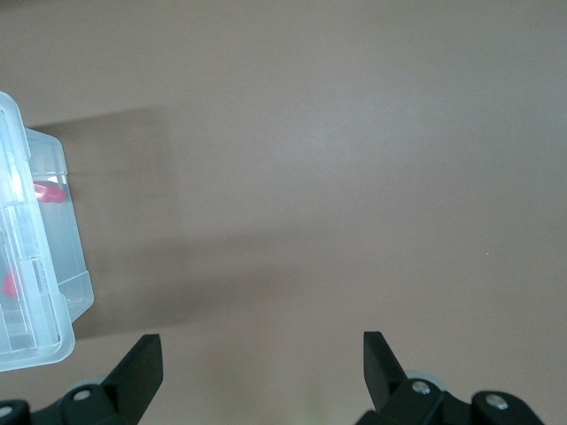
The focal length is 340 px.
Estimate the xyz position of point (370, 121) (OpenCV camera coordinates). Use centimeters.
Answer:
(15.7, -17.0, 63.0)

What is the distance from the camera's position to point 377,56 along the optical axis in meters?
0.618

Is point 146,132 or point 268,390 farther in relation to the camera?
point 268,390

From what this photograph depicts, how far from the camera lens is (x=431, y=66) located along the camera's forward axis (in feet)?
2.030

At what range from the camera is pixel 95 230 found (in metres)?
0.656

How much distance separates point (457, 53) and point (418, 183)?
24.4cm

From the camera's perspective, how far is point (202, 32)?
0.618 metres

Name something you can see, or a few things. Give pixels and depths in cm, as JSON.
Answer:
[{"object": "box", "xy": [53, 292], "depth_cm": 49.7}]

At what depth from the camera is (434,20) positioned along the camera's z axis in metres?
0.611

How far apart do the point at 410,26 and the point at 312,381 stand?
2.294 ft

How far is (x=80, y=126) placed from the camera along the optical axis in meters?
0.636

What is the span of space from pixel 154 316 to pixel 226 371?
180 millimetres

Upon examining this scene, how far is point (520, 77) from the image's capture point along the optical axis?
0.618 metres

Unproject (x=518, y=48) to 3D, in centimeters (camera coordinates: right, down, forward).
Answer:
(42.1, -30.0, 61.3)

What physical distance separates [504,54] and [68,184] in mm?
842

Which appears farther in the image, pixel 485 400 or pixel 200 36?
pixel 200 36

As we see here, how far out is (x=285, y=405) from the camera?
689 millimetres
